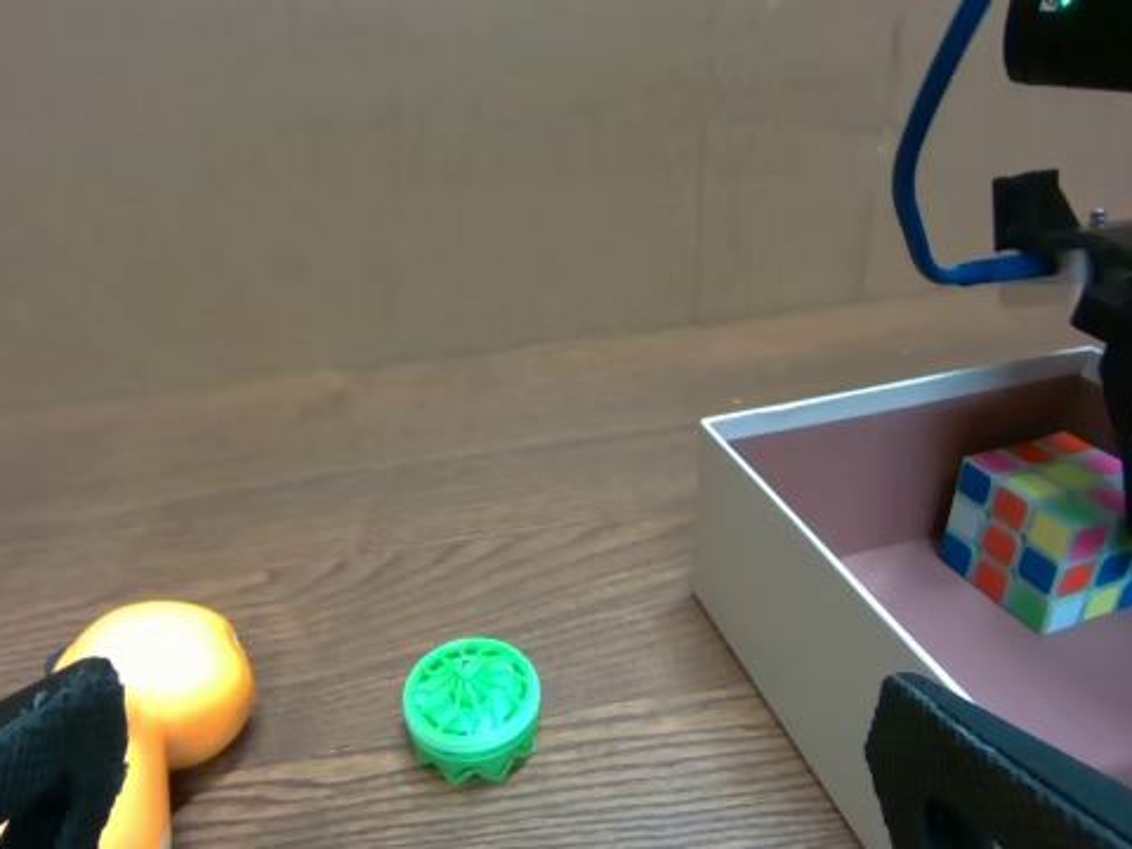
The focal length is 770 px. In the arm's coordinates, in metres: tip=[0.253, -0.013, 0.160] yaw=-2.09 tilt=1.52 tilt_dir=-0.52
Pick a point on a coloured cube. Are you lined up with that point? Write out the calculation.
Coloured cube: pixel (1036, 543)
Spot straight below the gripper: below the image
Error right in the image ≈ 0.205 m
Error up in the image ≈ 0.177 m
Image right, in the arm's axes = (cos(yaw), sin(yaw)) = (cos(-2.09), sin(-2.09)) = (-0.496, -0.868)
Image up, in the arm's axes = (-sin(yaw), cos(yaw)) = (0.868, -0.496)
Move = error right × image right + error up × image up = 0.205 × (-0.496, -0.868) + 0.177 × (0.868, -0.496) = (0.052, -0.266) m
New position = tip + move = (0.253, -0.013) + (0.052, -0.266) = (0.305, -0.279) m
Distance to move = √(0.052² + (-0.266)²) = 0.271 m
Lined up (within 0.02 m)? 0.271 ≥ 0.02, so no
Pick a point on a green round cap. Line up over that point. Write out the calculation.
Green round cap: pixel (470, 685)
Spot straight below the gripper: below the image
Error right in the image ≈ -0.023 m
Error up in the image ≈ 0.135 m
Image right, in the arm's axes = (cos(yaw), sin(yaw)) = (cos(-2.09), sin(-2.09)) = (-0.496, -0.868)
Image up, in the arm's axes = (-sin(yaw), cos(yaw)) = (0.868, -0.496)
Move = error right × image right + error up × image up = -0.023 × (-0.496, -0.868) + 0.135 × (0.868, -0.496) = (0.129, -0.047) m
New position = tip + move = (0.253, -0.013) + (0.129, -0.047) = (0.382, -0.060) m
Distance to move = √(0.129² + (-0.047)²) = 0.137 m
Lined up to begin with (within 0.02 m)? 0.137 ≥ 0.02, so no
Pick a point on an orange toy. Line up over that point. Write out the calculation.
Orange toy: pixel (166, 640)
Spot straight below the gripper: below the image
Error right in the image ≈ -0.128 m
Error up in the image ≈ 0.134 m
Image right, in the arm's axes = (cos(yaw), sin(yaw)) = (cos(-2.09), sin(-2.09)) = (-0.496, -0.868)
Image up, in the arm's axes = (-sin(yaw), cos(yaw)) = (0.868, -0.496)
Move = error right × image right + error up × image up = -0.128 × (-0.496, -0.868) + 0.134 × (0.868, -0.496) = (0.180, 0.045) m
New position = tip + move = (0.253, -0.013) + (0.180, 0.045) = (0.433, 0.032) m
Distance to move = √(0.180² + 0.045²) = 0.186 m
Lined up to begin with (within 0.02 m)? 0.186 ≥ 0.02, so no
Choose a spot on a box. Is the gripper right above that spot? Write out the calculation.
Box: pixel (838, 602)
Spot straight below the gripper: below the image
Error right in the image ≈ 0.096 m
Error up in the image ≈ 0.112 m
Image right, in the arm's axes = (cos(yaw), sin(yaw)) = (cos(-2.09), sin(-2.09)) = (-0.496, -0.868)
Image up, in the arm's axes = (-sin(yaw), cos(yaw)) = (0.868, -0.496)
Move = error right × image right + error up × image up = 0.096 × (-0.496, -0.868) + 0.112 × (0.868, -0.496) = (0.050, -0.139) m
New position = tip + move = (0.253, -0.013) + (0.050, -0.139) = (0.303, -0.152) m
Distance to move = √(0.050² + (-0.139)²) = 0.148 m
Lined up (within 0.02 m)? 0.148 ≥ 0.02, so no
